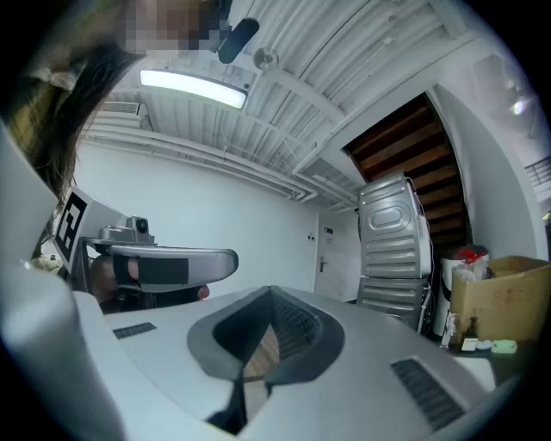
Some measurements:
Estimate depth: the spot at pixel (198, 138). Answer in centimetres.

167

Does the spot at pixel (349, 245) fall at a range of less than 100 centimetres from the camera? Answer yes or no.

no

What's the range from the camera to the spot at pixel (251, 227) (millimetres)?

2061

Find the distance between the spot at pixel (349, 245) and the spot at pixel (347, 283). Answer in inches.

37

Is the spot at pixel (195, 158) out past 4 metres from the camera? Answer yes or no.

no

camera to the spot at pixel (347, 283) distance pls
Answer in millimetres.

2708

